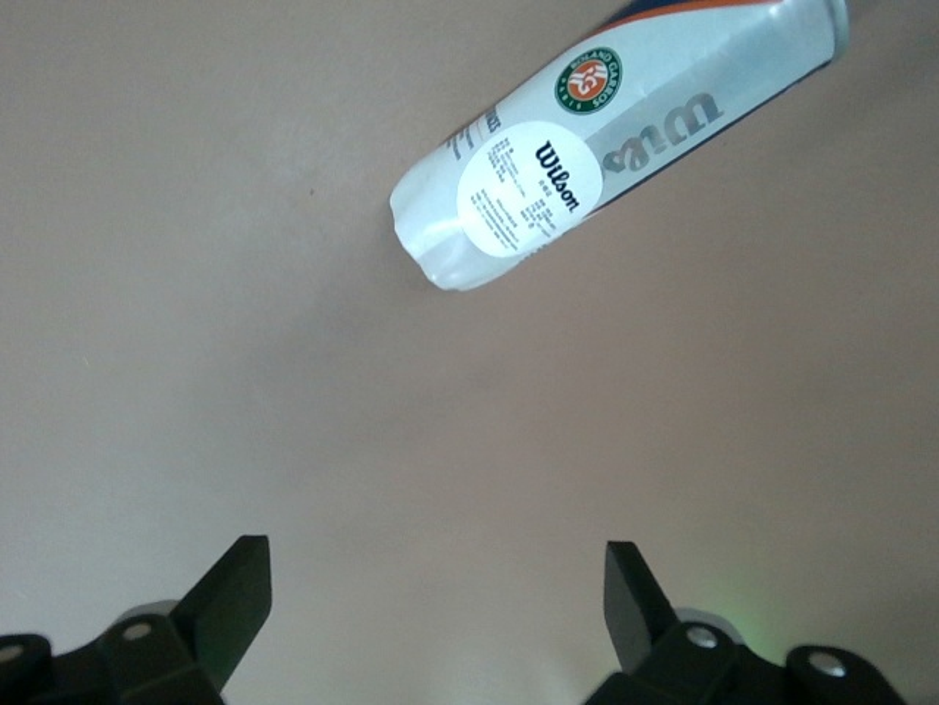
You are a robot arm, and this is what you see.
Prompt: To point the jaws dead-on at the can at (669, 72), how much should they move horizontally and vertically in the end effector's frame? Tell me briefly.
Response: Shift 92 millimetres right and 175 millimetres up.

Prompt: How far ahead of the fingertips, along the approach axis, is the can at (669, 72)? Tell me briefly.
Response: Something like 89 millimetres.

